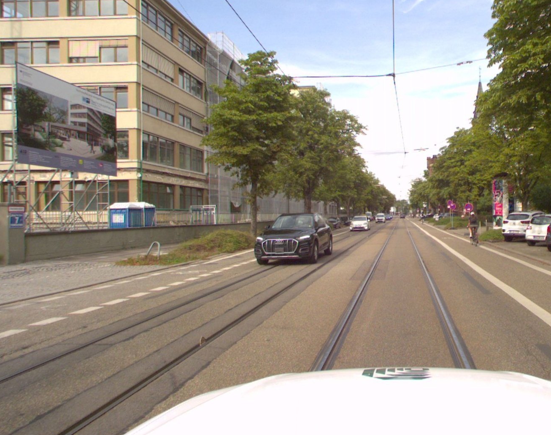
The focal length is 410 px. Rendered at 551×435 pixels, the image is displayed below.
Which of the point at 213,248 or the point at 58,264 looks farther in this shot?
the point at 213,248

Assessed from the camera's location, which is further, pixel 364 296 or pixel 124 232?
pixel 124 232

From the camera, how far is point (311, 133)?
35.3m

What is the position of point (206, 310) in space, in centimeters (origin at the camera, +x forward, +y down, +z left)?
(731, 150, 101)

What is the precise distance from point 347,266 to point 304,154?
30.6 metres

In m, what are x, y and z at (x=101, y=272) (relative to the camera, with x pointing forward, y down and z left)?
(14.40, 1.63, 4.91)

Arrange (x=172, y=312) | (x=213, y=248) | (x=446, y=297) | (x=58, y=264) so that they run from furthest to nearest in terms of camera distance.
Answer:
(x=213, y=248) > (x=58, y=264) > (x=172, y=312) > (x=446, y=297)

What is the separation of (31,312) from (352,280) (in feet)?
18.9

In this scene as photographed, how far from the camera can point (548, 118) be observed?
47.6ft

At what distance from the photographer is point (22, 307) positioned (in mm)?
9141

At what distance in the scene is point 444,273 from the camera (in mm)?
9560

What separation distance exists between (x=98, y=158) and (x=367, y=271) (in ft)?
48.0

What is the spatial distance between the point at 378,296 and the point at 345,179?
42.0 metres

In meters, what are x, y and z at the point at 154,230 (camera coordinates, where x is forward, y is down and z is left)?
(23.68, 0.64, 5.76)

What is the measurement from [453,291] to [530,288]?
1745mm

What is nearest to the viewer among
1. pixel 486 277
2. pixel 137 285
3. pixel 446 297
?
pixel 446 297

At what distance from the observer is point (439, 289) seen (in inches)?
298

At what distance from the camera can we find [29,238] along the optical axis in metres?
17.0

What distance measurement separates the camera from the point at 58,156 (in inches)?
743

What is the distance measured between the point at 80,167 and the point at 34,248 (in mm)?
4219

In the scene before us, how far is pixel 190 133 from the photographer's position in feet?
153

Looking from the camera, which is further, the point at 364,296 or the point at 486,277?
the point at 486,277

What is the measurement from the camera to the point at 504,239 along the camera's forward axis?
20.1m
